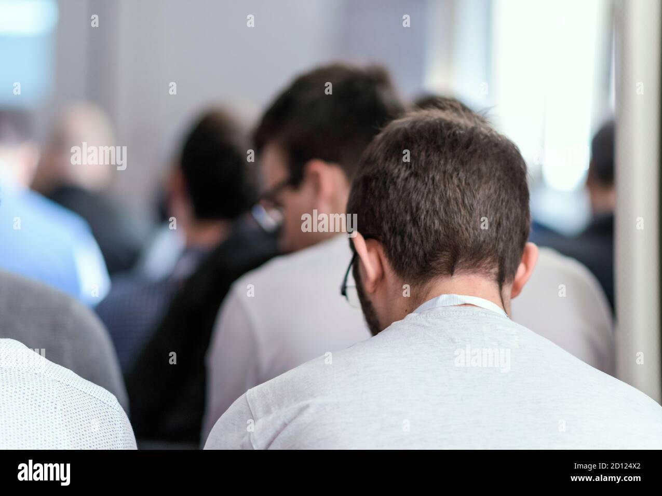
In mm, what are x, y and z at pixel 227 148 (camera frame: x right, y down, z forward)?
(-304, -291, 2165)

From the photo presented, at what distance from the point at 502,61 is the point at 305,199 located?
10.1 feet

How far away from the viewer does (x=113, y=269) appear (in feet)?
11.0

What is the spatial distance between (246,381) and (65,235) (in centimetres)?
125

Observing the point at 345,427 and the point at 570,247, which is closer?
the point at 345,427

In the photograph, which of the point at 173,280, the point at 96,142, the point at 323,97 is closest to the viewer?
the point at 323,97

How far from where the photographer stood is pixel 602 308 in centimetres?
151

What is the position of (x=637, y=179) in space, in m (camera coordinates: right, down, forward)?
(0.54, -0.12, 1.32)

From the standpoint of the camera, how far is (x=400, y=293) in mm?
952

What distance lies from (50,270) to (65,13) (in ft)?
11.8

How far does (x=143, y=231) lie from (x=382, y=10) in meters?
2.67

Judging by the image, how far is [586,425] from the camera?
2.38 feet

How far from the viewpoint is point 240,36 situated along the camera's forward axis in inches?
213

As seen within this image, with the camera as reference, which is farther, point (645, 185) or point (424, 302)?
point (645, 185)

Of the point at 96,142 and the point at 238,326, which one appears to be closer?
the point at 238,326

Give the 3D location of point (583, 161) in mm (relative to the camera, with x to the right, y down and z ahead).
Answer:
(1319, -454, 3863)

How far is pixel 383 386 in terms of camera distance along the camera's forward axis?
2.42 feet

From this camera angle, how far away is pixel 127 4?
17.6 ft

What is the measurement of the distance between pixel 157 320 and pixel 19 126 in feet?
4.28

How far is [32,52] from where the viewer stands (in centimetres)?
525

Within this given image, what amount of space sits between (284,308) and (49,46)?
463 cm

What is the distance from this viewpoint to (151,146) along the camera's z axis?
540cm

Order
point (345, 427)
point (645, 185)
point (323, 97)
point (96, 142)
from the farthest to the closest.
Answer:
point (96, 142) > point (323, 97) > point (645, 185) > point (345, 427)
